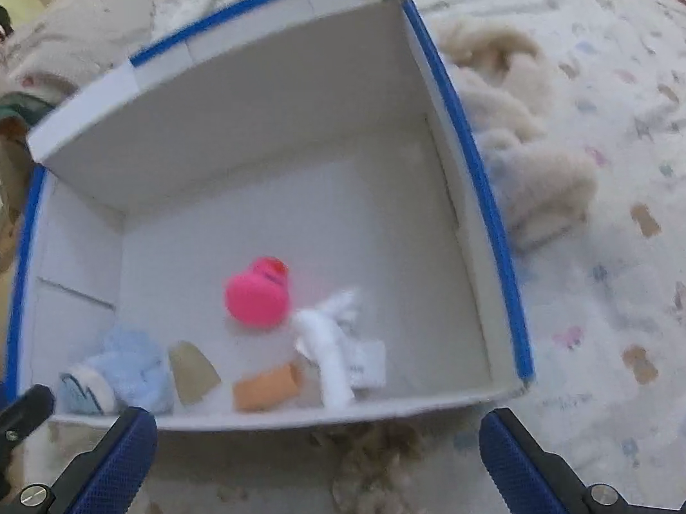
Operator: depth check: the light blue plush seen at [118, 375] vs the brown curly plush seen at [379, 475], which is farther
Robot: I think the light blue plush.
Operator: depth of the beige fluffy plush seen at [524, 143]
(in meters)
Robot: About 0.229 m from the camera.
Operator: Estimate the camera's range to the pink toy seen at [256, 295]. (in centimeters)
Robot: Around 26.2 cm.
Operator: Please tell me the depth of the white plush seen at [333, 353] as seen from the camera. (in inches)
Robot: Maybe 9.1 in.
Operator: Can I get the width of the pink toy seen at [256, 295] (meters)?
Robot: It measures about 0.047 m.
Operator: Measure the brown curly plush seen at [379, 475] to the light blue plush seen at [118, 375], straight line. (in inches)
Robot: Best guess: 8.0 in.
